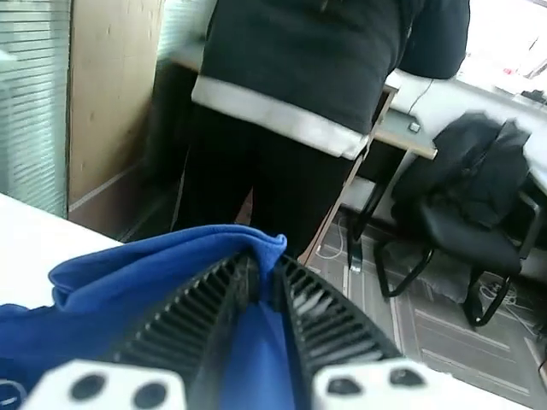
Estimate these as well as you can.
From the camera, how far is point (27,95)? That's 95.2 cm.
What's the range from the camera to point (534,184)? That's 187.4 cm.
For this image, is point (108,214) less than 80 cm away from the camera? No.
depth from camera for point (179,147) About 191.7 cm.
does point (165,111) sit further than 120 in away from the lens No.
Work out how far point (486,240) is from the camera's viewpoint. I'd estimate 178.7 cm.
